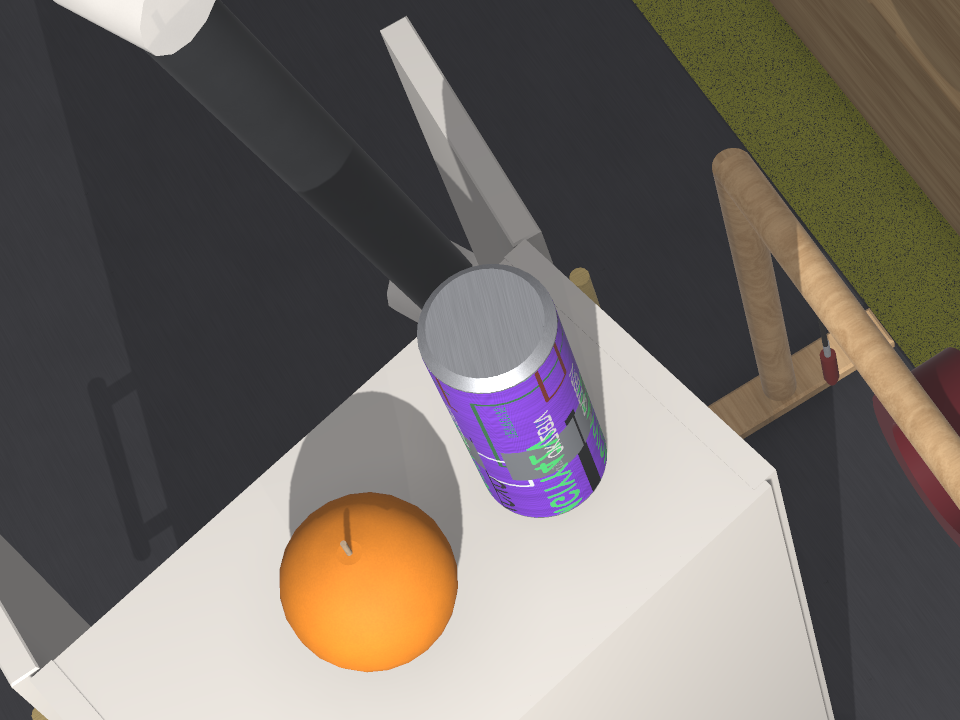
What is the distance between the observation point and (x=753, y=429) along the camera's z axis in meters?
1.74

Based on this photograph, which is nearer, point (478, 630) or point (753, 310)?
point (478, 630)

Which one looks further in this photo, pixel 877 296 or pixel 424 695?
pixel 877 296

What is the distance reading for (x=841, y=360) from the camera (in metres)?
1.74

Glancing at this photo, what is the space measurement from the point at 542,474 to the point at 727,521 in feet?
0.27

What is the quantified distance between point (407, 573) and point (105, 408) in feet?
2.83

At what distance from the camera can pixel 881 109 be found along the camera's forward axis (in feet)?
9.20

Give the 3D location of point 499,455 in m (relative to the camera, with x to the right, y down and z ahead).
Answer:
(0.008, 0.037, 1.019)

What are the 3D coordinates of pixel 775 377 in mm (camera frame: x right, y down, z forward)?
(191, 11, 1705)

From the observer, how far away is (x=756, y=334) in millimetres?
1650

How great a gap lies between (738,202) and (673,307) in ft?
1.12

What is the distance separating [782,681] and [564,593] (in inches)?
8.95

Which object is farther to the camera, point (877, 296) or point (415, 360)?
point (877, 296)

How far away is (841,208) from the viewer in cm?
284.9

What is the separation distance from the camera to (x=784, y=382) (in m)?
1.72

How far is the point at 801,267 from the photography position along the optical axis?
142.9cm

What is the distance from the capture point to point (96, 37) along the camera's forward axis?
1.98m
